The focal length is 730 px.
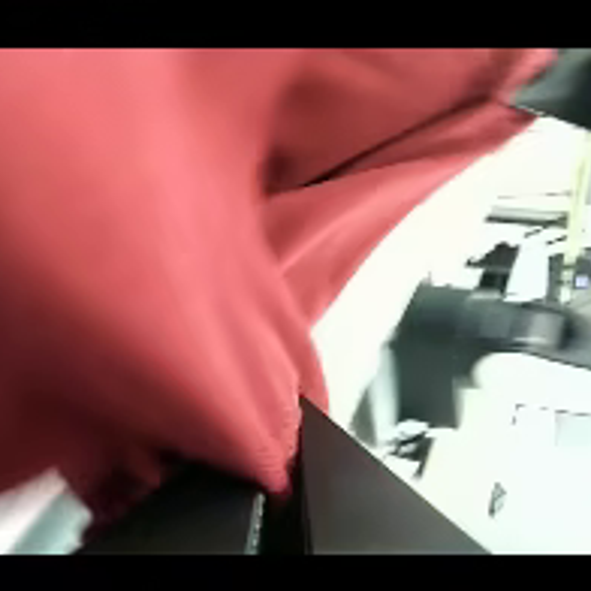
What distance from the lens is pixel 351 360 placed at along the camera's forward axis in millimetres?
602

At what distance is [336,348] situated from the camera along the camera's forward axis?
22.70 inches

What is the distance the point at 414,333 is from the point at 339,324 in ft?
0.460

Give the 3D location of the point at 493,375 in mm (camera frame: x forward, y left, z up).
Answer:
(684, -186, -75)

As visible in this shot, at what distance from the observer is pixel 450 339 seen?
0.684m

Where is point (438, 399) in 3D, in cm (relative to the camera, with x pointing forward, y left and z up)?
(70.4, -13.9, -10.1)

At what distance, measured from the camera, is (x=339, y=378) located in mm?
581

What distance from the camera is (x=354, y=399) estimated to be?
2.011 ft

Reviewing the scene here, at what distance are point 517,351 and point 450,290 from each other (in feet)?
0.286

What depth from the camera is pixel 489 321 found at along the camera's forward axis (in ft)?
2.228

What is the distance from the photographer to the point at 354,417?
62.8 cm

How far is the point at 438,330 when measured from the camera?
68.8 cm

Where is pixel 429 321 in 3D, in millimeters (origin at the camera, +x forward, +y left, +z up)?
(692, -128, -24)

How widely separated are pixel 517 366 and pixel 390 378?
0.385 ft

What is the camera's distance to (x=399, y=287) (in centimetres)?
67.9
